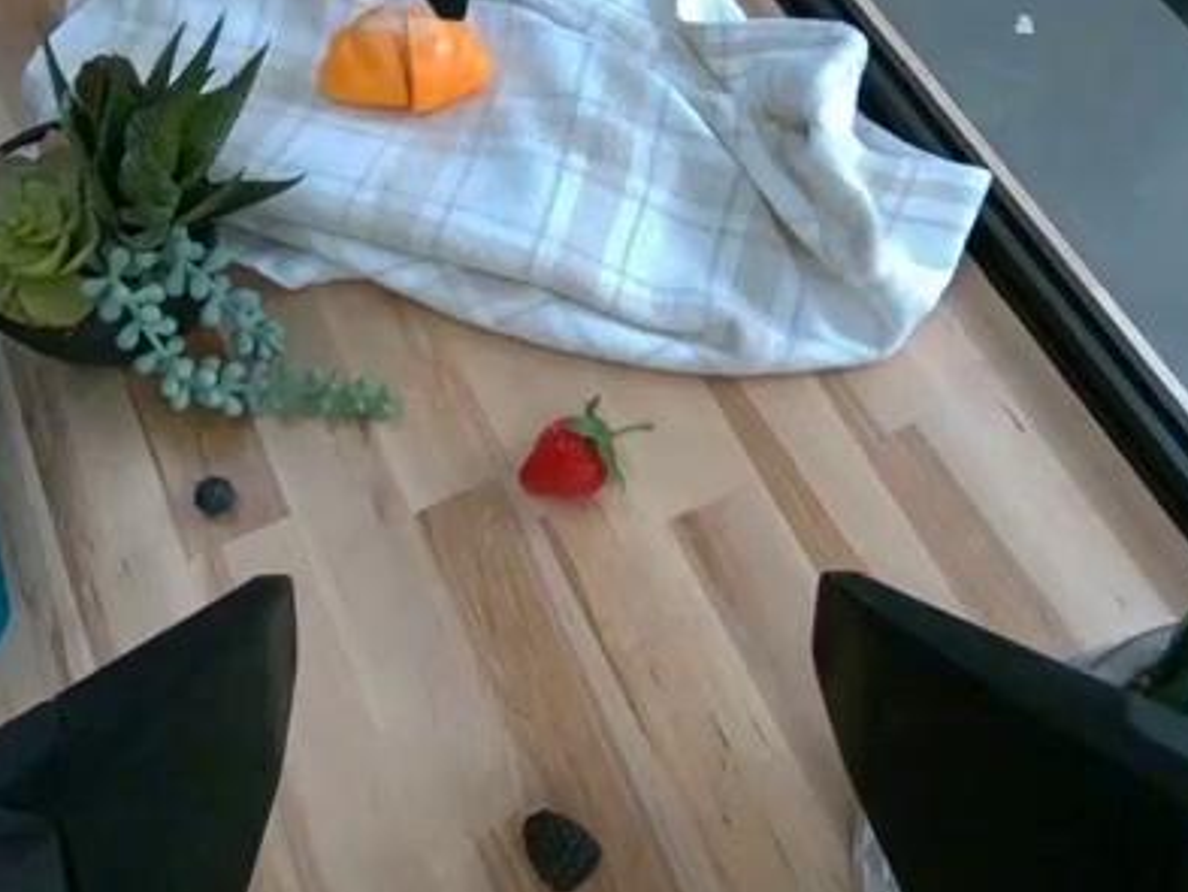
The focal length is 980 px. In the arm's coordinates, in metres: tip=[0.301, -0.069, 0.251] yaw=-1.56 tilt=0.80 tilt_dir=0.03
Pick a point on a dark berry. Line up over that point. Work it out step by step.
Dark berry: at (560, 848)
Where the gripper would land: (523, 818)
Error right in the picture ≈ 0.013 m
Error up in the picture ≈ -0.010 m
Picture right, in the arm's axes = (cos(yaw), sin(yaw)) = (cos(-1.56), sin(-1.56)) = (0.011, -1.000)
Picture up, in the arm's axes = (-sin(yaw), cos(yaw)) = (1.000, 0.011)
Move = error right · picture right + error up · picture up = 0.013 · (0.011, -1.000) + (-0.010) · (1.000, 0.011) = (-0.010, -0.013) m
New position = tip + move = (0.301, -0.069) + (-0.010, -0.013) = (0.291, -0.082) m
Distance to move = √((-0.010)² + (-0.013)²) = 0.016 m
Lined up to begin with (within 0.02 m)? 0.016 < 0.02, so yes
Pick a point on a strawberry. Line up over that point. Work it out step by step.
Strawberry: at (572, 455)
Where the gripper would land: (523, 818)
Error right in the picture ≈ 0.021 m
Error up in the picture ≈ 0.129 m
Picture right, in the arm's axes = (cos(yaw), sin(yaw)) = (cos(-1.56), sin(-1.56)) = (0.011, -1.000)
Picture up, in the arm's axes = (-sin(yaw), cos(yaw)) = (1.000, 0.011)
Move = error right · picture right + error up · picture up = 0.021 · (0.011, -1.000) + 0.129 · (1.000, 0.011) = (0.129, -0.020) m
New position = tip + move = (0.301, -0.069) + (0.129, -0.020) = (0.430, -0.089) m
Distance to move = √(0.129² + (-0.020)²) = 0.131 m
Lined up to begin with (within 0.02 m)? 0.131 ≥ 0.02, so no
